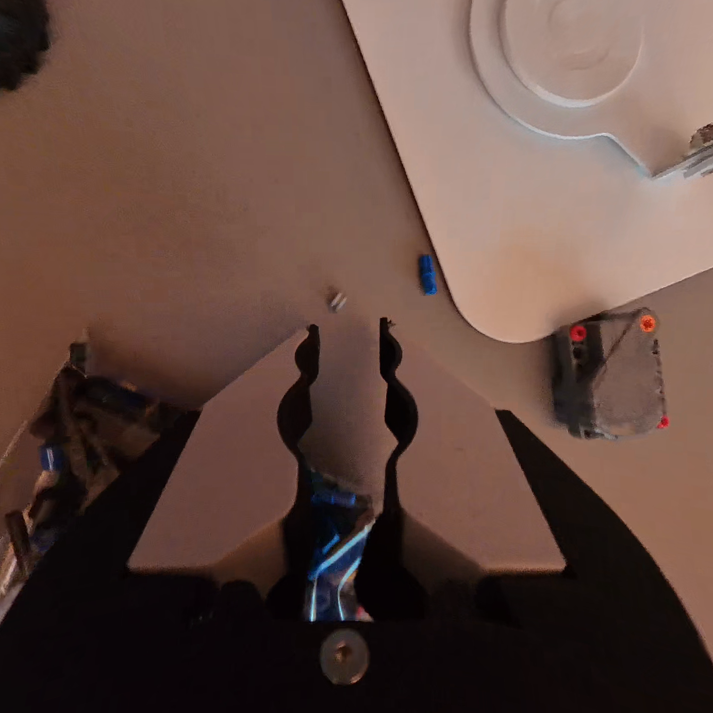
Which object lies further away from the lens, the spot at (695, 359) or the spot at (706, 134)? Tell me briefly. The more distant is the spot at (695, 359).
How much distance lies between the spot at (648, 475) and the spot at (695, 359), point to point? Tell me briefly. 5.8 cm
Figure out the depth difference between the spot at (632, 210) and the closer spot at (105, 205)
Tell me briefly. 2.9 cm, approximately.
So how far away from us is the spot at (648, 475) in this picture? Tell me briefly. 18.9 cm.
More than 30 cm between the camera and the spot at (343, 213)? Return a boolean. false
